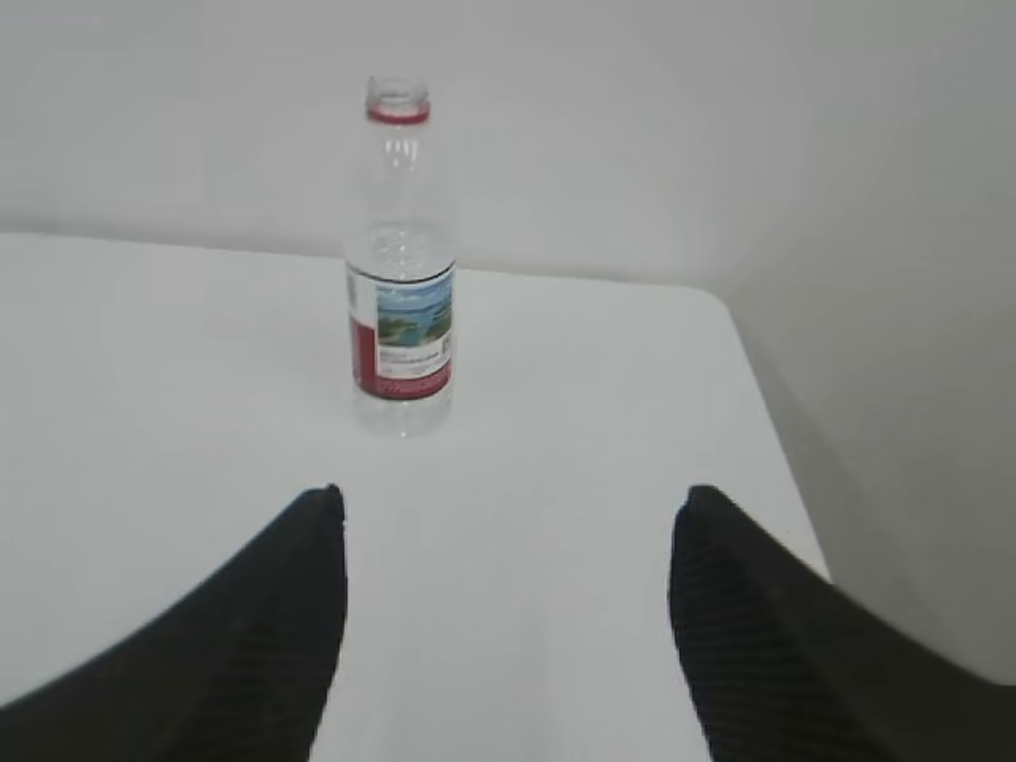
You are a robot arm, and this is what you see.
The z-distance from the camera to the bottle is 16in.
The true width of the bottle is 2in.
